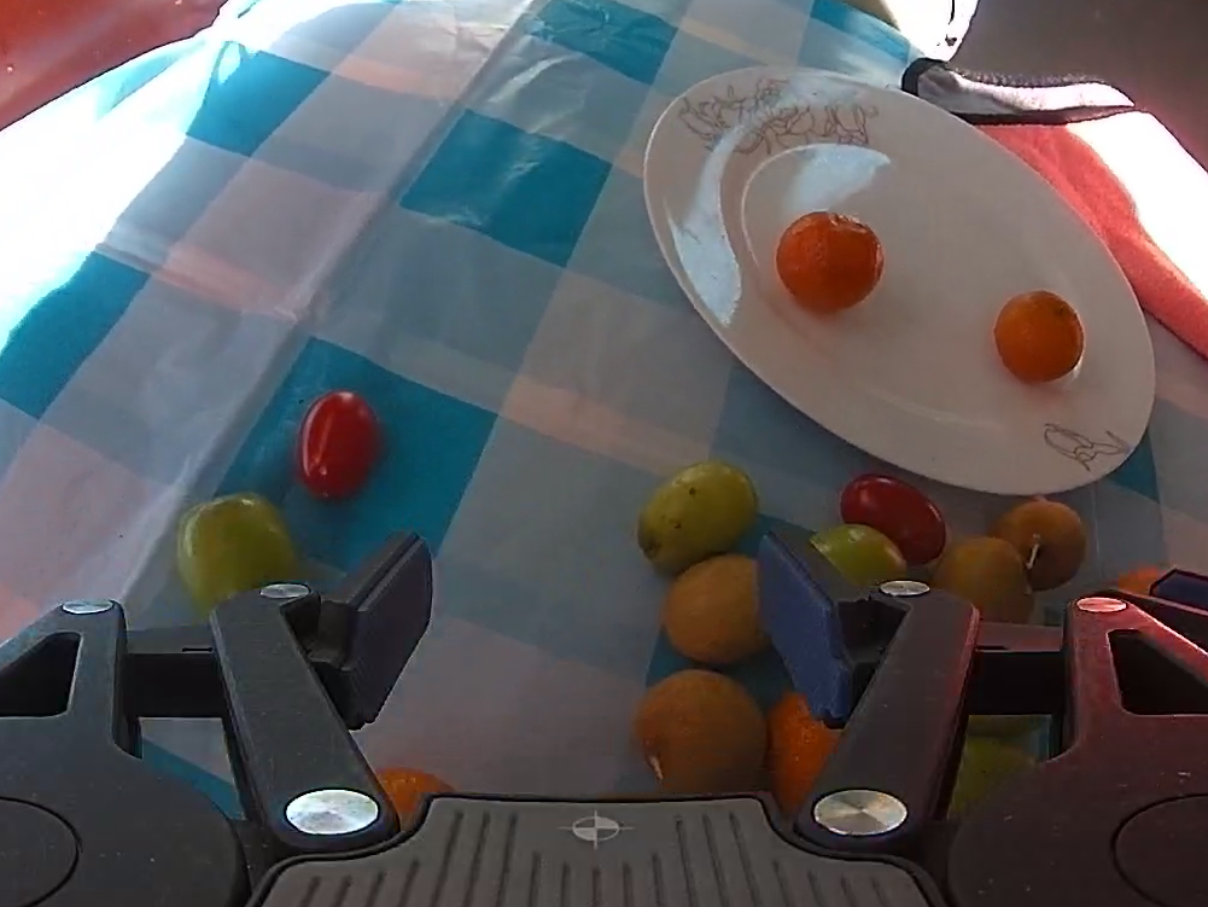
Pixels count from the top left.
Prompt: Determine the length of the green fruit @ (701, 509). No need to be exact. Spell it out.
Response: Three centimetres.

Prompt: If I drew a straight line from the green fruit @ (701, 509) to the blue checked cloth @ (379, 187), how long would it be? No need to be exact. Spell it out.
Response: Fourteen centimetres.

Prompt: Do you think the blue checked cloth or the cherry tomato @ (339, 437) is closer to the camera?
Response: The cherry tomato.

Prompt: the white plate vs the green fruit @ (701, 509), which is further away
Response: The white plate.

Prompt: In the real world, how wide is the orange @ (828, 257)? No need to be exact. Spell it out.
Response: Three centimetres.

